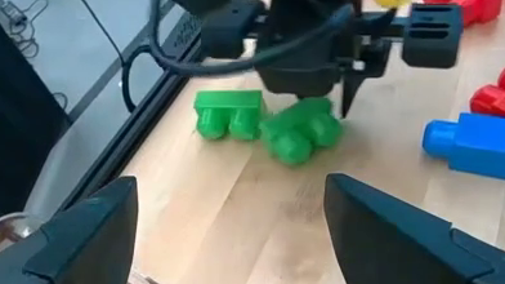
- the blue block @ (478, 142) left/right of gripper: right
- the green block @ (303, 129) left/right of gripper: right
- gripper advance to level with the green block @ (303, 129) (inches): 9.1
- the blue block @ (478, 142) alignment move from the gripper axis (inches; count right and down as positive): [7.4, 2.1]
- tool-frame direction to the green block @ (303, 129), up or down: down
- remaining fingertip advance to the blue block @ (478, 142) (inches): 6.8
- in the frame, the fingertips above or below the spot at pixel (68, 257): above
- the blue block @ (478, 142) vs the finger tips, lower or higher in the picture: higher
